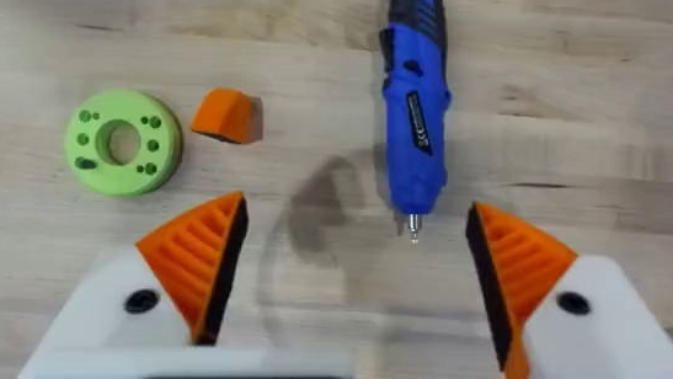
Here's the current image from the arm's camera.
1. In the actual world, the bright green disc near (124, 140) is how far from the screwdriver near (414, 83)? Tell me briefly.
24.9 cm
2. Depth reading at the bright green disc near (124, 140)? Tell me briefly.
Looks like 39.0 cm.
3. Please tell me the depth of the screwdriver near (414, 83) as seen from the camera. Tell me briefly.
The screwdriver near (414, 83) sits about 34.6 cm away.
